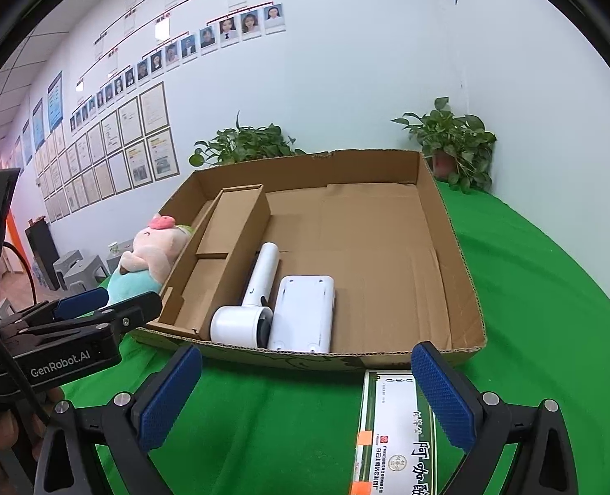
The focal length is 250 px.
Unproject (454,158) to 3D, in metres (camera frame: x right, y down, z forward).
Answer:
(0.597, -0.371, 0.850)

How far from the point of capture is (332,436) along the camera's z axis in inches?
7.01

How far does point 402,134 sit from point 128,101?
1.788 m

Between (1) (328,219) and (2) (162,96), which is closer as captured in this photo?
(1) (328,219)

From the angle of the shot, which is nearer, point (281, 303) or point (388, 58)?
point (281, 303)

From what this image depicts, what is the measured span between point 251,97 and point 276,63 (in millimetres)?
226

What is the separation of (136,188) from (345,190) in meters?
1.780

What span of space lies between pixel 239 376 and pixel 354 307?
6.09 inches

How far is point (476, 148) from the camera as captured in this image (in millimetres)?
771

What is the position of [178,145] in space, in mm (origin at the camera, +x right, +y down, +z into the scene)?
(-779, -654, 1350)

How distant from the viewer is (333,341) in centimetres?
26.4

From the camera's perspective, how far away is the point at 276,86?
1085mm

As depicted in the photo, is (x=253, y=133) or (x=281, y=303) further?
(x=253, y=133)

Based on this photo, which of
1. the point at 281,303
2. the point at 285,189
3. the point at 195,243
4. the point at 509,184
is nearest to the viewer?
the point at 281,303

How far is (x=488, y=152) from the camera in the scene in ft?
2.493

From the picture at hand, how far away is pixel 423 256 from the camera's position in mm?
321

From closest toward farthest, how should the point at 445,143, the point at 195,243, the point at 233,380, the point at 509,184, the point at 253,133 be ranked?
1. the point at 233,380
2. the point at 195,243
3. the point at 509,184
4. the point at 445,143
5. the point at 253,133

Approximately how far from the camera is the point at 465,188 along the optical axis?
80.7 cm

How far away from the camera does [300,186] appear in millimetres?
483

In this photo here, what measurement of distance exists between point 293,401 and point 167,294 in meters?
0.199

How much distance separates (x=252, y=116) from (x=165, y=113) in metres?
0.625

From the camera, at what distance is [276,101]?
3.692ft

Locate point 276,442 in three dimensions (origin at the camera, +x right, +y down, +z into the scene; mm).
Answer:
(-26, 175, 177)
